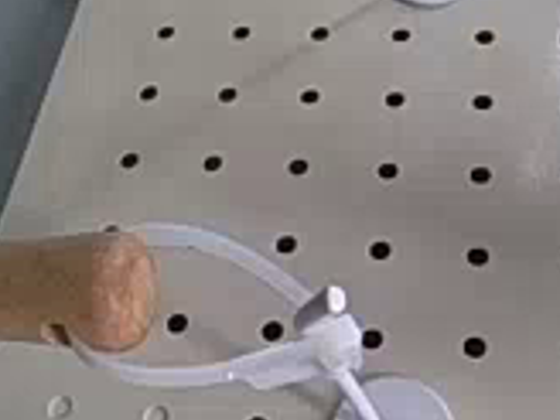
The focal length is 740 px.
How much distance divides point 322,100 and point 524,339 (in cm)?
10.6

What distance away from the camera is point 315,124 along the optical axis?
0.827ft

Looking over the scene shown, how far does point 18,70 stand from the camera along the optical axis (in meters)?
0.34

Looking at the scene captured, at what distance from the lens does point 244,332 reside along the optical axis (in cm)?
21.5

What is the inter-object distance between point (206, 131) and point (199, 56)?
0.04 meters

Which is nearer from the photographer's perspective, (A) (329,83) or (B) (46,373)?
(B) (46,373)

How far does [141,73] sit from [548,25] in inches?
5.67

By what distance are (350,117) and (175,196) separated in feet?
0.21

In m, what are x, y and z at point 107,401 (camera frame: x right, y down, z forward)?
(-0.049, 0.055, 0.208)

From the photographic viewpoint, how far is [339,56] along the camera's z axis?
0.27 m

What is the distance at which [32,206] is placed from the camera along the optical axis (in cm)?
24.9

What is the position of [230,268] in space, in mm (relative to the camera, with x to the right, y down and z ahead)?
(-15, 18, 227)

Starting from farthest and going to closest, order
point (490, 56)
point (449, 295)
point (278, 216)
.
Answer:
point (490, 56), point (278, 216), point (449, 295)

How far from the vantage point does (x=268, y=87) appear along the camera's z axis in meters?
0.26

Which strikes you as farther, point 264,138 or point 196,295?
point 264,138

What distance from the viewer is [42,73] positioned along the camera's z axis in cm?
33.2

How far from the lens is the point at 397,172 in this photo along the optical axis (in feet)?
0.78

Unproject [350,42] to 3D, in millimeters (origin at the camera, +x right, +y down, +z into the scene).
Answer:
(25, -59, 269)

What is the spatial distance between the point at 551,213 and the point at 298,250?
3.05 inches

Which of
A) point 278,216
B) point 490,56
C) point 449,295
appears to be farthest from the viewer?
point 490,56

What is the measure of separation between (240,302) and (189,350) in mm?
21

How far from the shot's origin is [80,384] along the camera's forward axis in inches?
8.36

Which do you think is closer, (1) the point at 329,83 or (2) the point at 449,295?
(2) the point at 449,295
